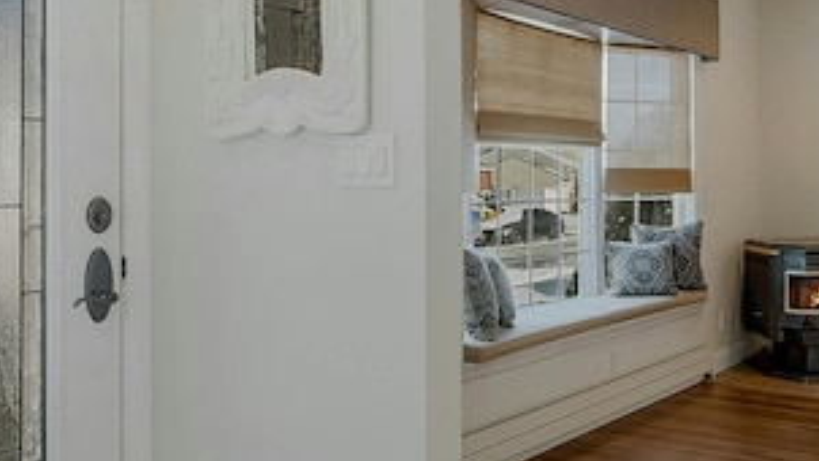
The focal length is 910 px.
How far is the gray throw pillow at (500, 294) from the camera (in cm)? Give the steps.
Endpoints: (488, 251), (509, 329)
Real size ≈ 36.9 cm
Size in pixels = √((509 − 488)² + (329 − 251)²) = 81 px
Depth = focal length × real size ÷ size in pixels = 910 × 36.9 ÷ 81 = 414.6 cm
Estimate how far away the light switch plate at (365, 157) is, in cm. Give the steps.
Endpoints: (337, 161), (394, 161)
Real size ≈ 14.2 cm
Size in pixels = 394 − 337 = 57 px
Depth = focal length × real size ÷ size in pixels = 910 × 14.2 ÷ 57 = 226.7 cm
